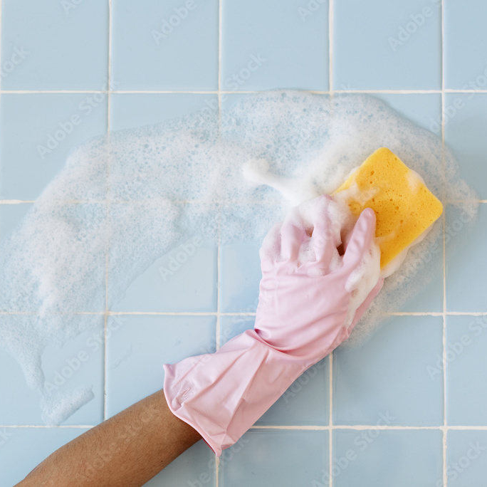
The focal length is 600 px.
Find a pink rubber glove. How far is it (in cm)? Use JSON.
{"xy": [282, 322], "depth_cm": 54.1}
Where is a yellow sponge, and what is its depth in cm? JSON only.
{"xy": [391, 201], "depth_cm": 55.1}
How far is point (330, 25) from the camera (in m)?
0.58
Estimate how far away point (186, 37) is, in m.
0.58
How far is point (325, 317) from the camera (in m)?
0.54
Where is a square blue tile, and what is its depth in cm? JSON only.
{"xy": [391, 374], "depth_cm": 57.0}
